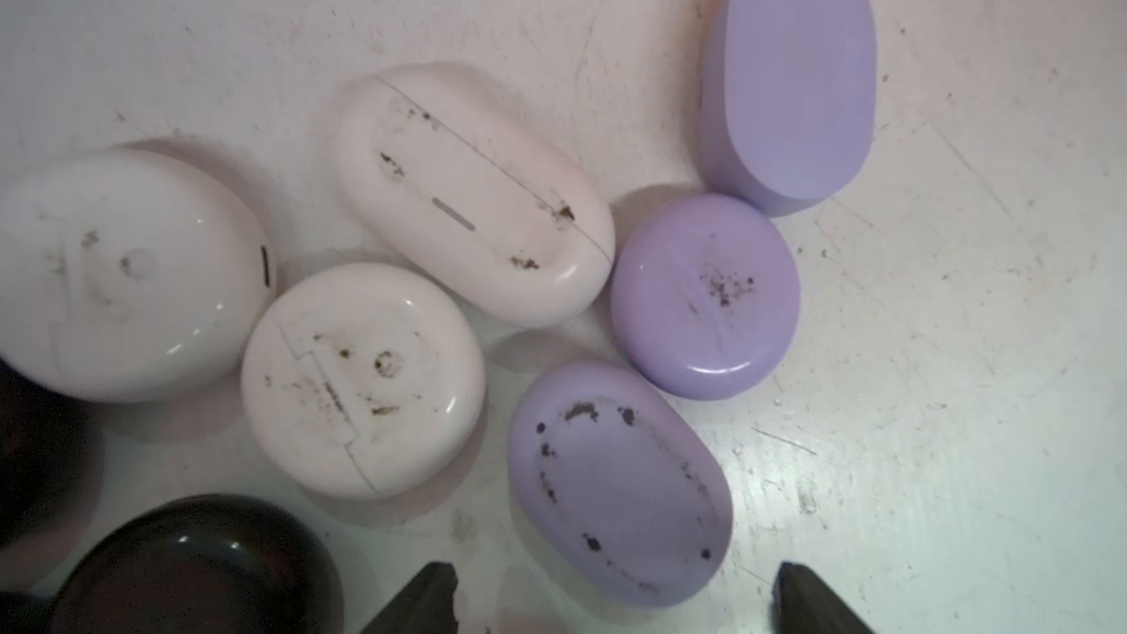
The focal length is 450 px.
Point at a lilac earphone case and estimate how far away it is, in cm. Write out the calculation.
Location: (791, 50)
Edges: (702, 81), (876, 81)
Apparent size = 876 - 702 = 174 px
Actual size ~ 4.5 cm
Depth = focal length * actual size / apparent size = 450 * 4.5 / 174 = 11.6 cm
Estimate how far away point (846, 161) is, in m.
0.113
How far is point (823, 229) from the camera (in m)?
0.132
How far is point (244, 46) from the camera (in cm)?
10.8
